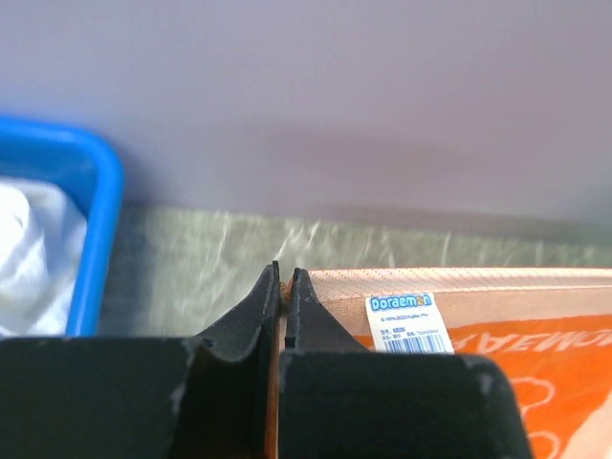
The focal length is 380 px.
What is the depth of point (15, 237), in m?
0.26
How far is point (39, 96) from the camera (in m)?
0.25
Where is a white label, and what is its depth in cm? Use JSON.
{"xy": [406, 324], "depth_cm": 16.3}
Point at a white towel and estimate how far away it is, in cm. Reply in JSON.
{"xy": [43, 229], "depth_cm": 28.5}
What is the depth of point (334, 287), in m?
0.16
